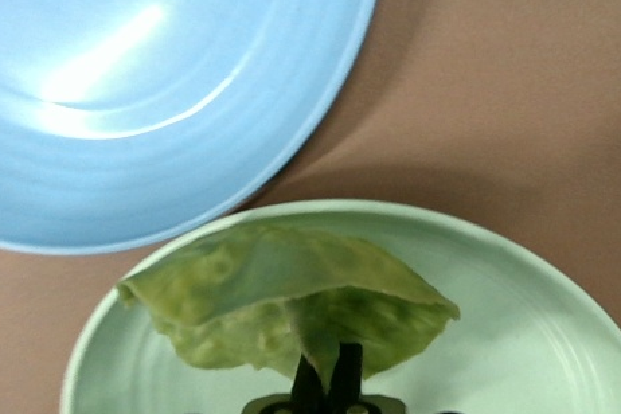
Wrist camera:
How big is the crinkled green lettuce at <258, 295> along its longest side, in m? Leave out the unit.
=> 0.090
Estimate depth: the blue plate at <151, 19>. (Unit: m) Leave out the unit.
=> 0.155
The crinkled green lettuce at <258, 295> and the mint green plate at <535, 362>: which of them is farther from the lens?
=> mint green plate
